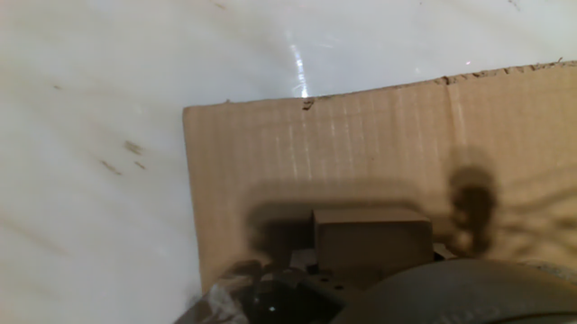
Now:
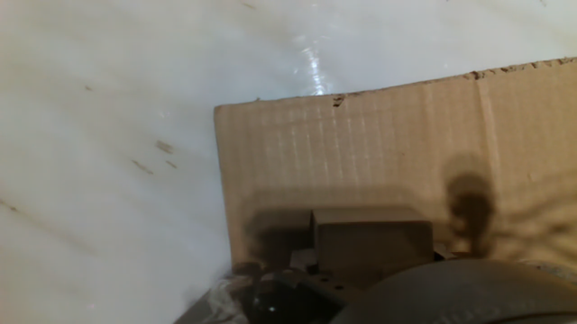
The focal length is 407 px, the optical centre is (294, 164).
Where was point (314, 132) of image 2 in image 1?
[283, 135]
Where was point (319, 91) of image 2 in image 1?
[294, 93]
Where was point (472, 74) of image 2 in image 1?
[443, 79]
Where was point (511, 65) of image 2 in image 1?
[483, 70]
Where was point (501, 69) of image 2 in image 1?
[473, 75]
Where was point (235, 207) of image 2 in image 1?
[203, 209]
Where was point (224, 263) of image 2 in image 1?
[191, 265]
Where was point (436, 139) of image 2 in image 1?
[406, 143]
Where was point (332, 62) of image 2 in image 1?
[303, 65]
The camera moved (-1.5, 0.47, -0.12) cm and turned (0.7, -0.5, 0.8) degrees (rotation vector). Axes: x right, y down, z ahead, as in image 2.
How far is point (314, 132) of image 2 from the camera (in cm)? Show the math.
Same point in image 1: (283, 135)
Lens distortion: small
With the camera's turn undone = (283, 135) rotated by (-0.7, 0.5, -0.8) degrees = (286, 140)
Parallax in x = 286 − 314 = -28 px
Pixels from centre = 286 − 294 = -8 px
Depth = (focal length × move right − pixels from centre × move ahead) ÷ parallax = (407 × (-1.5) − (-8) × (-0.12)) ÷ (-28) = (-610.5 − 0.96) ÷ (-28) = -611.46 ÷ (-28) = 21.8 cm
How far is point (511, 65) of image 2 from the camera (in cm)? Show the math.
Same point in image 1: (483, 70)
Lens distortion: small
With the camera's turn undone = (483, 70) rotated by (-0.7, 0.5, -0.8) degrees = (486, 72)
Parallax in x = 486 − 511 = -25 px
Pixels from centre = 486 − 294 = 192 px
Depth = (focal length × move right − pixels from centre × move ahead) ÷ parallax = (407 × (-1.5) − 192 × (-0.12)) ÷ (-25) = (-610.5 − (-23.04)) ÷ (-25) = -587.46 ÷ (-25) = 23.5 cm
